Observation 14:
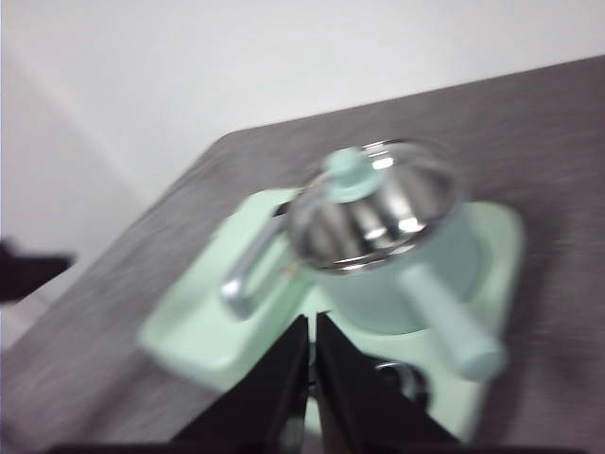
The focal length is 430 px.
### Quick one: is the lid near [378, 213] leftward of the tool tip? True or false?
false

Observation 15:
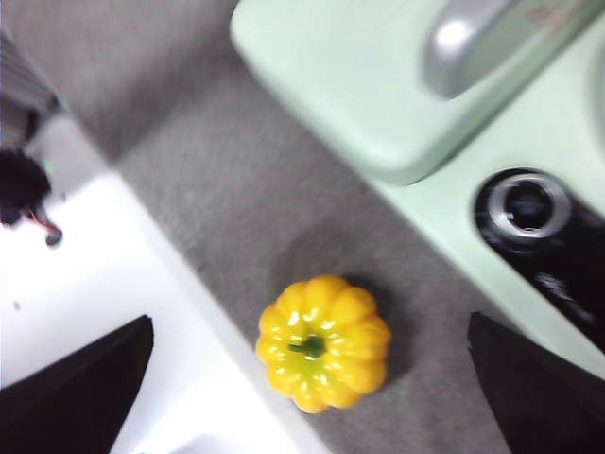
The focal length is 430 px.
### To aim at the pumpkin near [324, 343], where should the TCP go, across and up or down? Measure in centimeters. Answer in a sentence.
You point straight at the pumpkin near [324, 343] after moving 0.7 centimeters to the right and 8.3 centimeters down.

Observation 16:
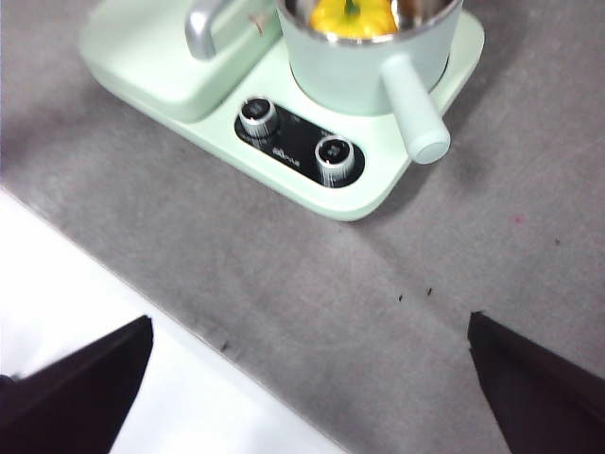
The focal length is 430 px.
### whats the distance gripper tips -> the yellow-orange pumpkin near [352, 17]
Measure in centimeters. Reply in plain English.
Distance from the fingertips to the yellow-orange pumpkin near [352, 17]: 32.8 centimeters.

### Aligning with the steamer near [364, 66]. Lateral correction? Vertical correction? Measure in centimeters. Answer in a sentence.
The sideways and vertical offset from the gripper's axis to the steamer near [364, 66] is 4.2 centimeters to the right and 6.7 centimeters up.

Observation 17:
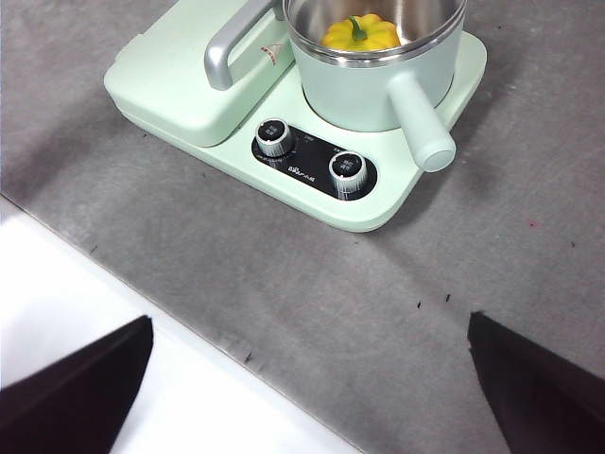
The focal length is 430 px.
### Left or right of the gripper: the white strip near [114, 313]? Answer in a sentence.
The white strip near [114, 313] is positioned to the gripper's left.

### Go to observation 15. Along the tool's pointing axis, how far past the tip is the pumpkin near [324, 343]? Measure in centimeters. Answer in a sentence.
Moving straight along its axis, the tool tip reaches the level of the pumpkin near [324, 343] after 10.4 centimeters.

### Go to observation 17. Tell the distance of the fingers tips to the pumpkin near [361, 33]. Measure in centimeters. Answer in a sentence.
Measured from the fingertips, the pumpkin near [361, 33] is 34.6 centimeters away.

